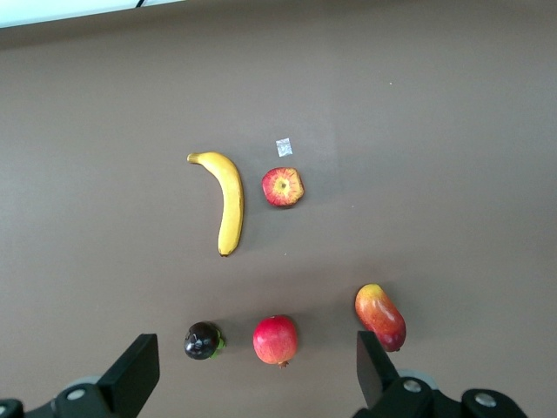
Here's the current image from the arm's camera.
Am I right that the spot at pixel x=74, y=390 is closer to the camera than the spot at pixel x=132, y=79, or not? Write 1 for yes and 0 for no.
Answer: 1
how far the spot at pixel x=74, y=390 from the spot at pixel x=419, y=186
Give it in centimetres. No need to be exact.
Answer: They're about 58cm apart.
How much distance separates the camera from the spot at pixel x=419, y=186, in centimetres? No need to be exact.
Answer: Around 59cm.
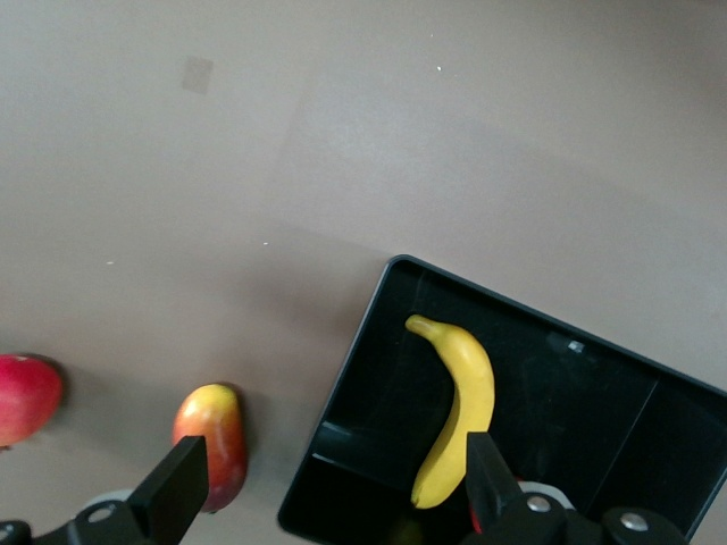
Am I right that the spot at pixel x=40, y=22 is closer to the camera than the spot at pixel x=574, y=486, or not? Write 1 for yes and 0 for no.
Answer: 1
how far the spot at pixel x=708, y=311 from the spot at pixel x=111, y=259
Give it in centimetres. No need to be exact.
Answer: They're about 58cm apart.
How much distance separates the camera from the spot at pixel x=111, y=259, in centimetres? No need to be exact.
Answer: Around 41cm.
